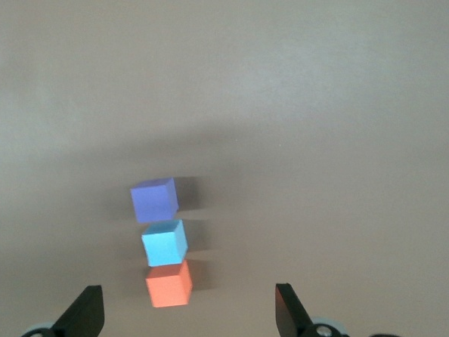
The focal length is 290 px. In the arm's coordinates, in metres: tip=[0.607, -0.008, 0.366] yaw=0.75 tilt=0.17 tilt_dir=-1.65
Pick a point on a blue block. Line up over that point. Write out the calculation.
Blue block: at (164, 238)
Spot straight below the gripper: (227, 167)
Error right in the picture: about -0.106 m
Error up in the picture: about -0.113 m
Picture right, in the arm's axes = (cos(yaw), sin(yaw)) = (cos(0.75), sin(0.75)) = (0.732, 0.682)
Picture up, in the arm's axes = (-sin(yaw), cos(yaw)) = (-0.682, 0.732)
Move = error right * picture right + error up * picture up = -0.106 * (0.732, 0.682) + (-0.113) * (-0.682, 0.732) = (-0.001, -0.155) m
Target = tip + move = (0.607, -0.008) + (-0.001, -0.155) = (0.606, -0.163) m
Length of the move = sqrt((-0.001)^2 + (-0.155)^2) = 0.155 m
Lined up before moving (within 0.02 m)? 0.155 >= 0.02, so no
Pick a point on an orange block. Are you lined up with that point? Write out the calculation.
Orange block: at (169, 282)
Spot straight below the gripper: (227, 167)
Error right in the picture: about -0.100 m
Error up in the picture: about -0.200 m
Picture right, in the arm's axes = (cos(yaw), sin(yaw)) = (cos(0.75), sin(0.75)) = (0.732, 0.682)
Picture up, in the arm's axes = (-sin(yaw), cos(yaw)) = (-0.682, 0.732)
Move = error right * picture right + error up * picture up = -0.100 * (0.732, 0.682) + (-0.200) * (-0.682, 0.732) = (0.063, -0.215) m
Target = tip + move = (0.607, -0.008) + (0.063, -0.215) = (0.670, -0.223) m
Length of the move = sqrt(0.063^2 + (-0.215)^2) = 0.224 m
Lined up (within 0.02 m)? 0.224 >= 0.02, so no
